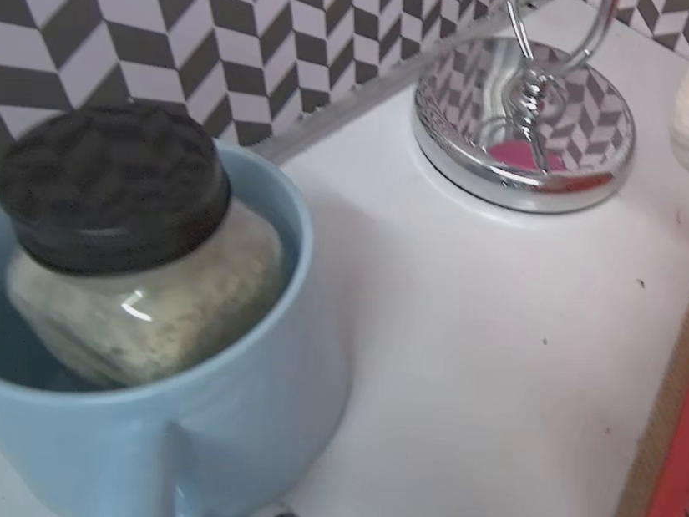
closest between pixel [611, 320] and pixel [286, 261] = Pixel [286, 261]
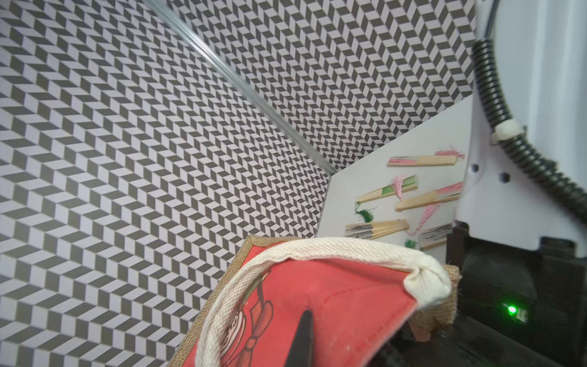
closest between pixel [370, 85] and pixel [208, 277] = Pixel [208, 277]
